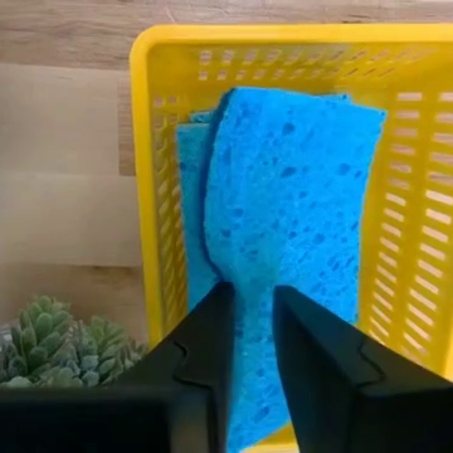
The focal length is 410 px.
Question: fingertips to the small yellow basket seen at (320, 39), forward component along the approach axis only (mm)? Just the number.
Answer: 27

Question: Find the gripper displacement, left-right and up-down in the camera view, that aligns it with the small yellow basket seen at (320, 39). Answer in mm. Just the number. Use signs: + is right and up.
Answer: [+17, +67]

